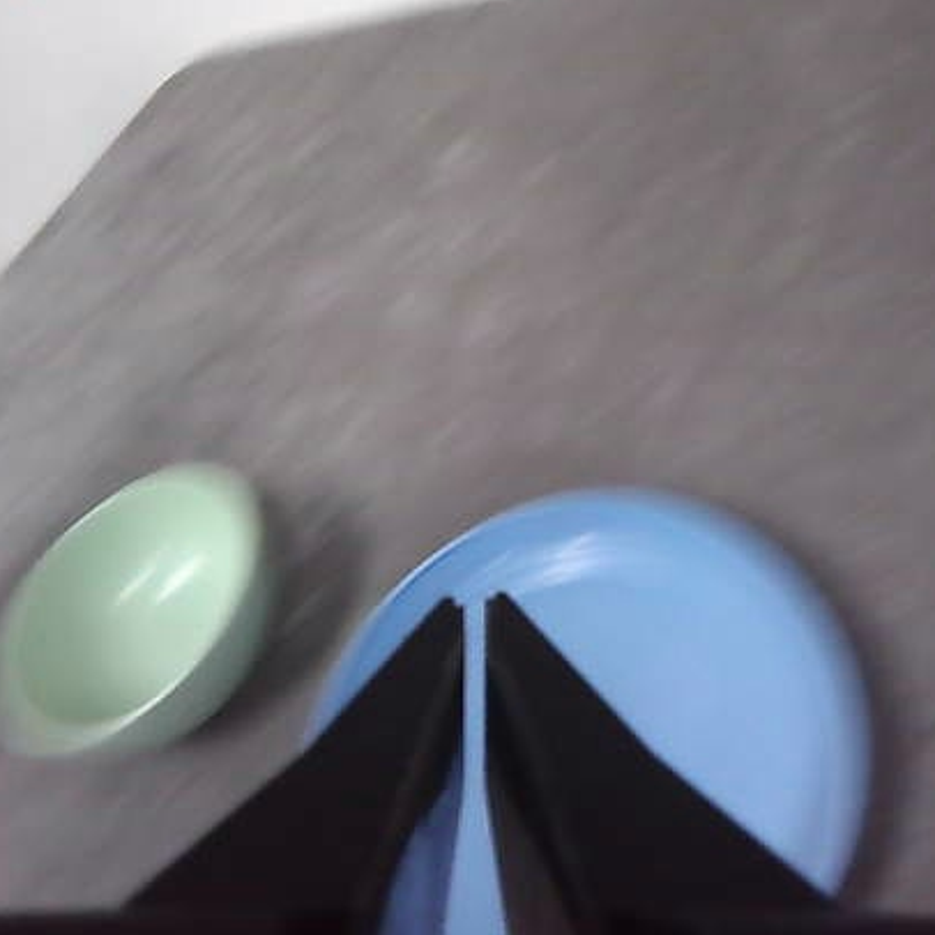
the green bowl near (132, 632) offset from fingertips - 16.8 centimetres to the left / 23.2 centimetres down / 33.4 centimetres forward.
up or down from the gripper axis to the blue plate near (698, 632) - Down.
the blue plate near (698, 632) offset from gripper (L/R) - 8.3 centimetres to the right.
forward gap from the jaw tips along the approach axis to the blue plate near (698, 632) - 21.5 centimetres.
